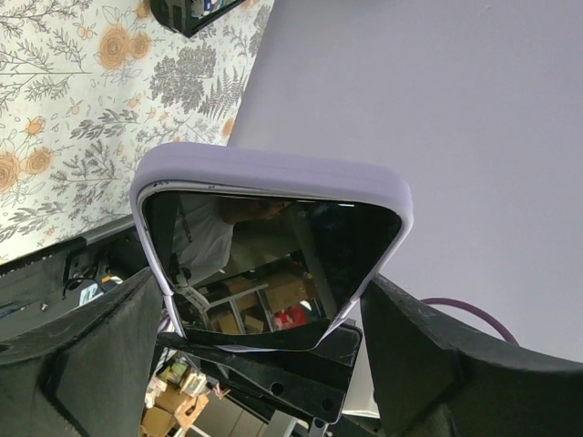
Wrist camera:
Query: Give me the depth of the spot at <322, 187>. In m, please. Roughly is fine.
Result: 0.09
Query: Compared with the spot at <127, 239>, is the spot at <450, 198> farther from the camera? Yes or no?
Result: Yes
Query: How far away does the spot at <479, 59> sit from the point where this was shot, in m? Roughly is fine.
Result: 0.65
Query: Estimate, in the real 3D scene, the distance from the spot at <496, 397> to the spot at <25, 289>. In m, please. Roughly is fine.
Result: 0.51
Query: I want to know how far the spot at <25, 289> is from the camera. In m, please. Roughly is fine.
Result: 0.44
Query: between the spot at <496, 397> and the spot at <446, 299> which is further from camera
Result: spot at <446, 299>
